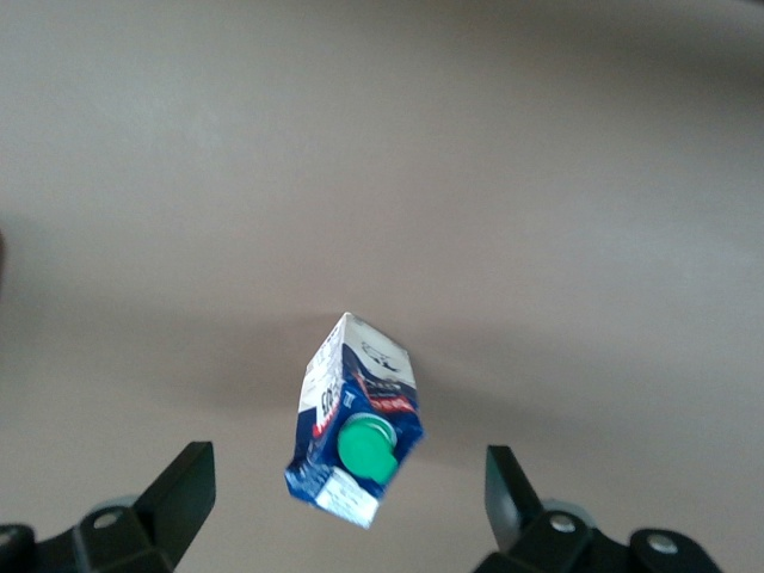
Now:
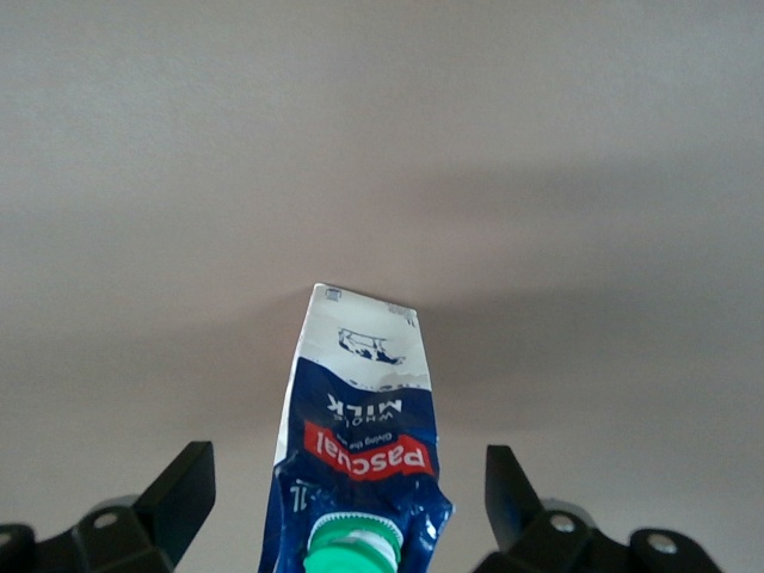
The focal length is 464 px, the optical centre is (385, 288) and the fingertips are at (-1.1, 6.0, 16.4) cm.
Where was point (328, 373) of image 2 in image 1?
[357, 358]
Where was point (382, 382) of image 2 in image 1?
[386, 377]
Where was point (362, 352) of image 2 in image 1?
[374, 358]
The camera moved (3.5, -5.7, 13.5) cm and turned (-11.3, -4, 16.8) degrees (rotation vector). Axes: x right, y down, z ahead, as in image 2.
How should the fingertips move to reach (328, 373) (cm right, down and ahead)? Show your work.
Same point in image 1: (357, 358)
Lens distortion: small
Without the rotation = (357, 358) rotated by (11.3, 4, -16.8) degrees = (397, 268)
Shift in y = 268 - 373 = -105 px
Pixels from centre = 268 - 288 = -20 px
Depth = (focal length × move down - pixels from centre × move ahead) / shift = (464 × (-5.7) - (-20) × 13.5) / (-105) = (-2644.8 - (-270)) / (-105) = -2374.8 / (-105) = 22.6 cm
Right of the camera = (x - centre x) × depth / focal length = (328 - 385) × 22.6 / 464 = -2.8 cm
Down from the camera = (y - centre y) × depth / focal length = (373 - 288) × 22.6 / 464 = 4.1 cm
From the fingertips = (right, down, depth) - fingertips = (-2.8, 4.1, 22.6) - (-1.1, 6.0, 16.4) = (-1.7, -1.9, 6.2) cm
Between the fingers? no
